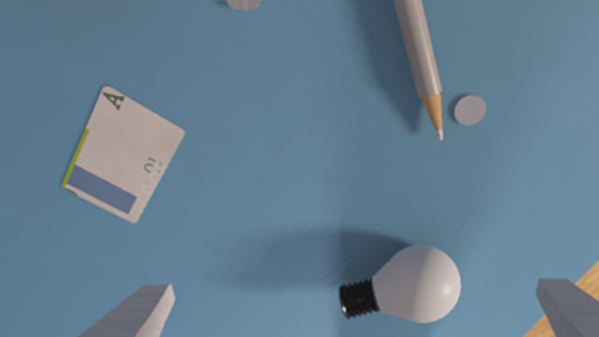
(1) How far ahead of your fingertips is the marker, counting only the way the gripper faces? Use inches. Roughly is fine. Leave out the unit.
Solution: 7
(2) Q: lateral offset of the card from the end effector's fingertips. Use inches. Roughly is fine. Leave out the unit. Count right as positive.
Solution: -6
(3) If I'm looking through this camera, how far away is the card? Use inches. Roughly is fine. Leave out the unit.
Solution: 12
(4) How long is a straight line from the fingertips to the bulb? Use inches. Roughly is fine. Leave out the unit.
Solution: 8
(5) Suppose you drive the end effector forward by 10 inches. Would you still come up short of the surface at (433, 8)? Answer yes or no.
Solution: No
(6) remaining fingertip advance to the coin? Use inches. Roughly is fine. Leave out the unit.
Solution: 8
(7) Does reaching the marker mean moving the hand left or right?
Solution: right
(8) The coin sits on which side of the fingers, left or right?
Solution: right
